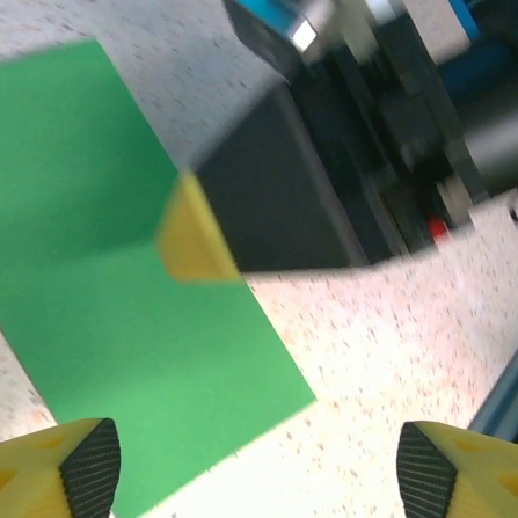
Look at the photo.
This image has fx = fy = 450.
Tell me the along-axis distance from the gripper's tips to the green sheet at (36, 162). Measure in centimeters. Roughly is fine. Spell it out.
fourteen centimetres
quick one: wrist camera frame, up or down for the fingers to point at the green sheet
up
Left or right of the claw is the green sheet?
left
